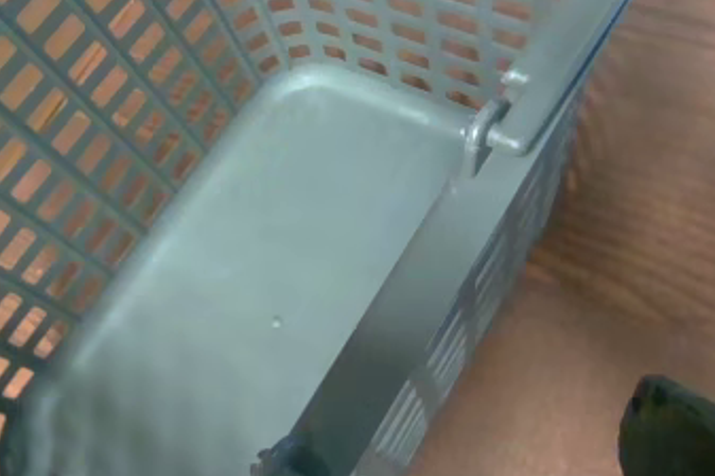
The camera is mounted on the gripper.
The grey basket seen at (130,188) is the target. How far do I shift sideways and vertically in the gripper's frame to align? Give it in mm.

The gripper should go 111 mm left and 145 mm down.

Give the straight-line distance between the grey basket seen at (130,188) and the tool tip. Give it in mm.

389 mm in a straight line.

